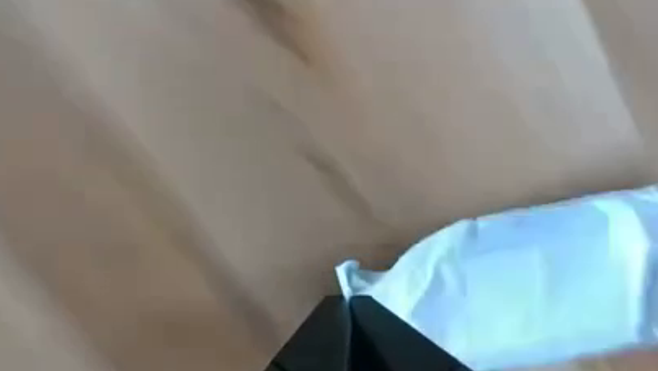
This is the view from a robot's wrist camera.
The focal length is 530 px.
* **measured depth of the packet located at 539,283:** 119mm
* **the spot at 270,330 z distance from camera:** 124mm
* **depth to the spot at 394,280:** 117mm
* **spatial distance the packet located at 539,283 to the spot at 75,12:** 113mm
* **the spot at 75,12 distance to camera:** 104mm
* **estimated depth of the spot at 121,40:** 106mm
